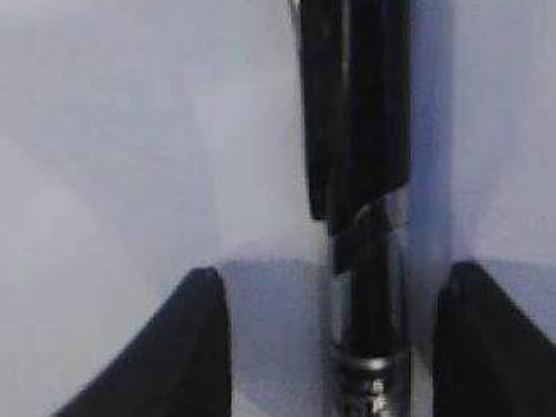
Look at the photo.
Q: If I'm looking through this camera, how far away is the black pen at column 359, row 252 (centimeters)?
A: Approximately 11.3 cm.
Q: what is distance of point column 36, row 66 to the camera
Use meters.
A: Approximately 0.119 m.
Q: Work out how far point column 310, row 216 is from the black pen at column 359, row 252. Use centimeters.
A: Best guess: 0.9 cm.
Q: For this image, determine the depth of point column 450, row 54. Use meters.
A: Roughly 0.109 m.
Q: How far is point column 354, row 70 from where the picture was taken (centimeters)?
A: That's 10.3 cm.
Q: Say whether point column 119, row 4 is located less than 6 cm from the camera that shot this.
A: No
